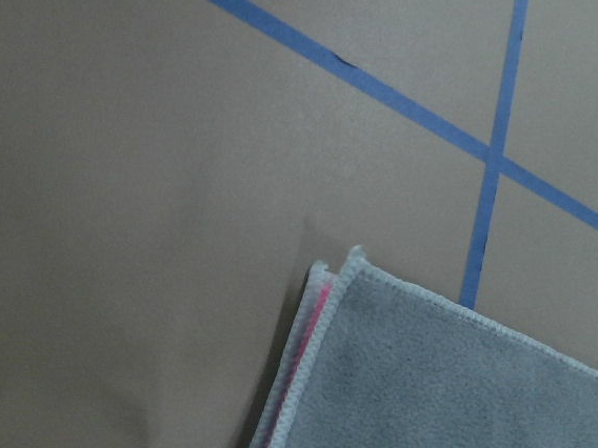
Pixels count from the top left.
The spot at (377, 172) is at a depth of 220 millimetres.
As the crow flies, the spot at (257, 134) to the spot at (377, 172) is 58 millimetres.
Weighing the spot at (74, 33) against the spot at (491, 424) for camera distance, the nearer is the spot at (74, 33).
